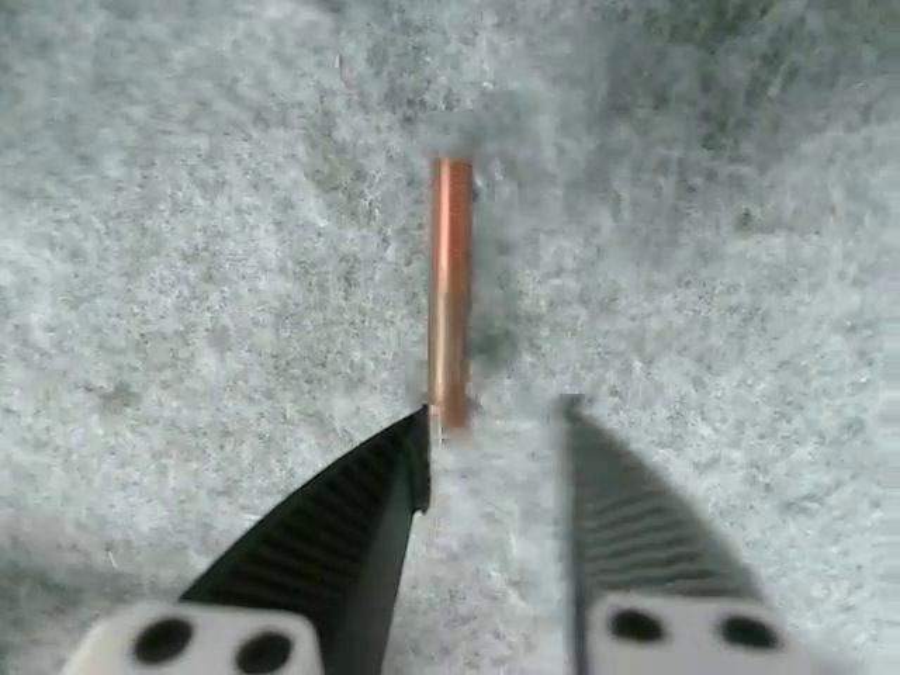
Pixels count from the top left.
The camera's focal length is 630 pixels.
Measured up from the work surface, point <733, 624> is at 10.6cm.
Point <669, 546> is 8.8cm above the work surface.
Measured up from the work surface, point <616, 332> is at 0.0cm.
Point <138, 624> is 10.3cm above the work surface.
